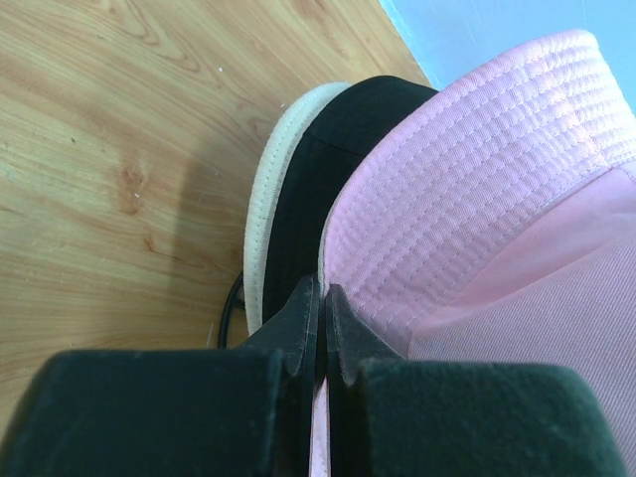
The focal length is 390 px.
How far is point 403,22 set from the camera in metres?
0.598

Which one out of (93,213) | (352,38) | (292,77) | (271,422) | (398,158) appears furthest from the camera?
(352,38)

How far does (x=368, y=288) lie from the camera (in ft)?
0.547

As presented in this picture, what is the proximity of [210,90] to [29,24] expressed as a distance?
102mm

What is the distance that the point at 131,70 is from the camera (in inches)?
8.46

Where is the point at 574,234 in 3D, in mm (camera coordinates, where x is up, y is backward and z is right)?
(4, -181, 118)

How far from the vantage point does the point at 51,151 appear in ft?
0.576

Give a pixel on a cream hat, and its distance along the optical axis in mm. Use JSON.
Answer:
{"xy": [266, 199], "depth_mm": 157}

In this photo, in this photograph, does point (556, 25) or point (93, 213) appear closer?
point (93, 213)

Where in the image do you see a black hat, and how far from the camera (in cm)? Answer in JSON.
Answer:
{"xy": [318, 168], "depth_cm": 17.1}

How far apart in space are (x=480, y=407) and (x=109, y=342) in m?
0.194

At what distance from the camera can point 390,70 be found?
534 millimetres

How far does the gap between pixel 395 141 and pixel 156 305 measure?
5.84 inches

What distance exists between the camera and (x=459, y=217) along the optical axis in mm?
174

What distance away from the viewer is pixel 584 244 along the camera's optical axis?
0.585 ft

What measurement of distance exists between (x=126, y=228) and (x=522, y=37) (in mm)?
674

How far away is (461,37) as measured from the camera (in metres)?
0.623

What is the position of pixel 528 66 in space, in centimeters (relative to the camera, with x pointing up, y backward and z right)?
(7.5, -16.3, 8.7)

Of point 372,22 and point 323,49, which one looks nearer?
point 323,49
